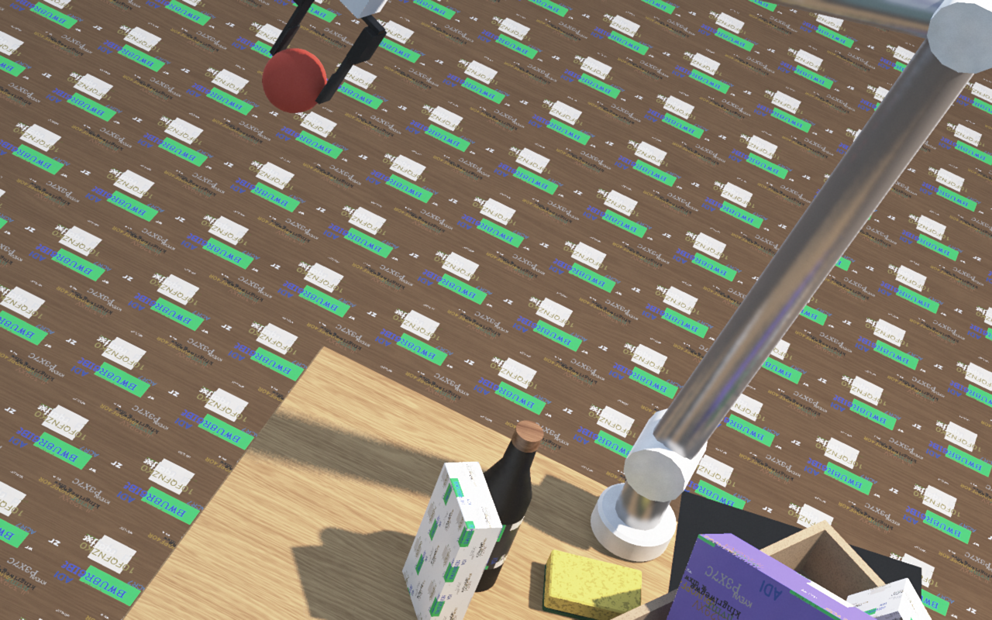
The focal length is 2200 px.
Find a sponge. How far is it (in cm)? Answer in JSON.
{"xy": [589, 587], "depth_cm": 242.5}
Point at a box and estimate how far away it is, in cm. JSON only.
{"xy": [452, 543], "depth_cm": 226.9}
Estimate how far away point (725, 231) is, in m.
4.512
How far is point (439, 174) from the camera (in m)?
4.385
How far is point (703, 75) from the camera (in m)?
4.899
